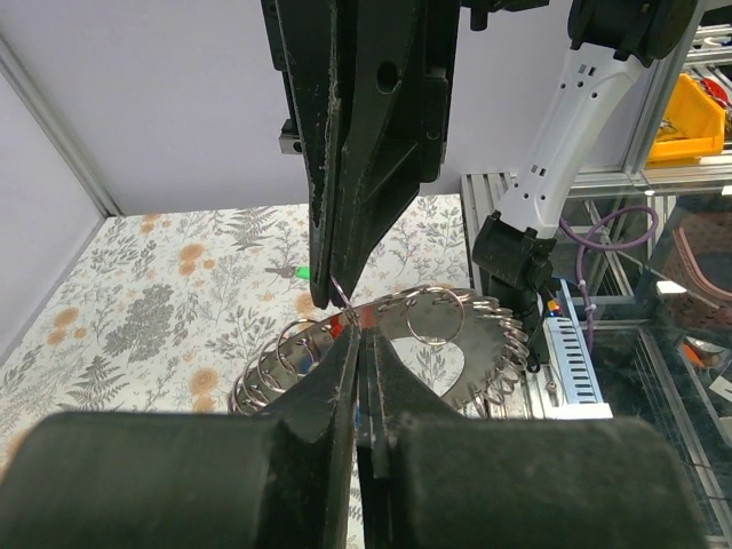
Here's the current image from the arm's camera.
distance camera to the spot at 285,33: 14.7 centimeters
deeper of the spot at 387,410 and the spot at 324,285: the spot at 324,285
depth at the spot at 360,386: 9.4 centimeters
the spot at 54,260 distance to camera: 80.6 centimeters
